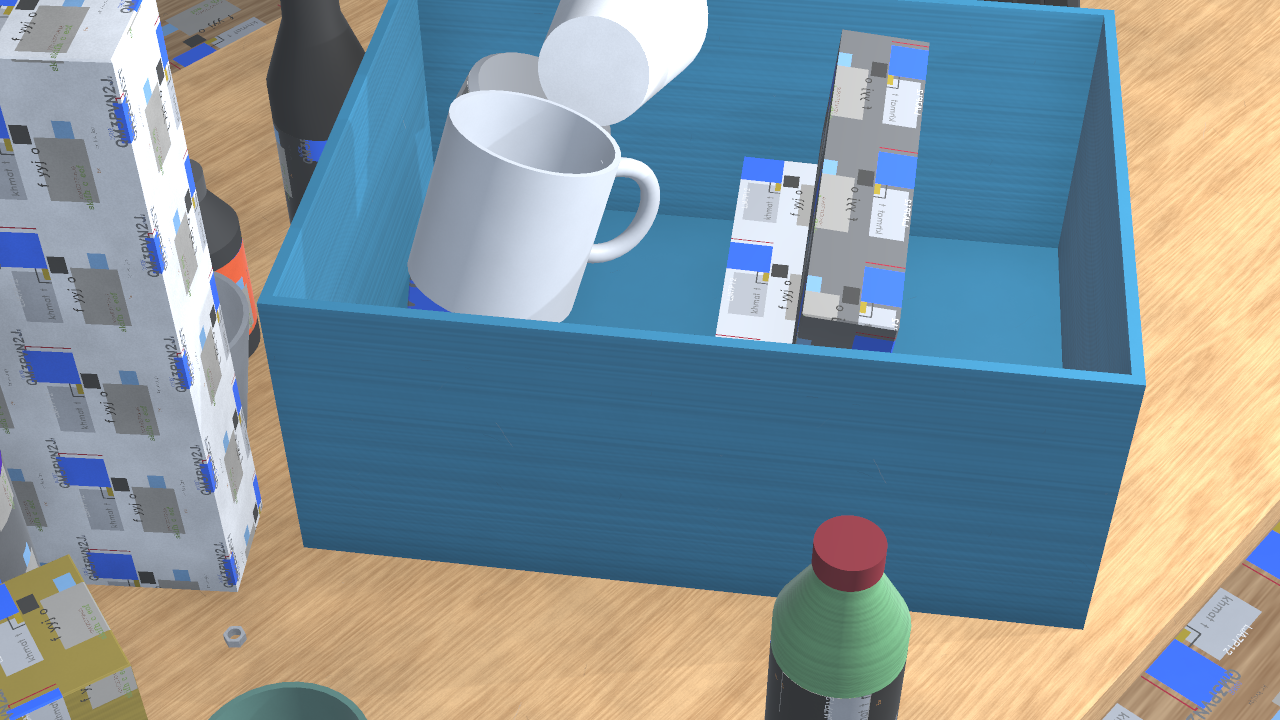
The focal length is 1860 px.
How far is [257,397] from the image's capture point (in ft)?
3.436

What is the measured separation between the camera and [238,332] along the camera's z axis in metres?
0.963

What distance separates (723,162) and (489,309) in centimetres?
27.3

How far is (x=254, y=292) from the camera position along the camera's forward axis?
1.112 metres

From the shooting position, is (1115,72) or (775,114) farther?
(775,114)

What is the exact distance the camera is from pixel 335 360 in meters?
0.868

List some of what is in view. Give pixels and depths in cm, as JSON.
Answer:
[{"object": "box", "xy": [863, 195], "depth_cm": 89.3}, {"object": "cup", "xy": [618, 53], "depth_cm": 94.8}]

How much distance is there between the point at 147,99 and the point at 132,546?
0.852 feet

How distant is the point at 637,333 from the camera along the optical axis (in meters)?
0.834

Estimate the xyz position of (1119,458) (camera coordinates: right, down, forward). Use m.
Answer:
(0.217, 0.045, 0.841)

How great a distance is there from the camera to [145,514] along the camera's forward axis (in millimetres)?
907

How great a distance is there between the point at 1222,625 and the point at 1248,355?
32.15 inches

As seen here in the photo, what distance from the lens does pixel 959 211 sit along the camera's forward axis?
112.7cm

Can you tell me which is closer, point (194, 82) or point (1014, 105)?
point (1014, 105)

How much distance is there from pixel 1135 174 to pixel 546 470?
0.499 m

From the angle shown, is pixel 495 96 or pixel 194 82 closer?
pixel 495 96

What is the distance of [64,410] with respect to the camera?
860mm

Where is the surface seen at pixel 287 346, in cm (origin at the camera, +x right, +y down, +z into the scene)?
(-16.4, -0.6, 86.6)
